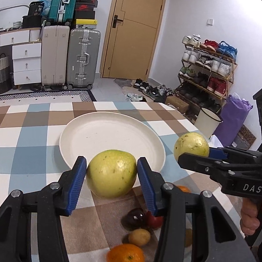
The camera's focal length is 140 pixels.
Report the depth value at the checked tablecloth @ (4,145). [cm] 18 cm
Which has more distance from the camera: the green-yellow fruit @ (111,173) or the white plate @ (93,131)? The white plate
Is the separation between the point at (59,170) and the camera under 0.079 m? No
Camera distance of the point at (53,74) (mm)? 1237 mm
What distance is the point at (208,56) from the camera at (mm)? 1236 mm
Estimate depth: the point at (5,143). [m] 0.18 m
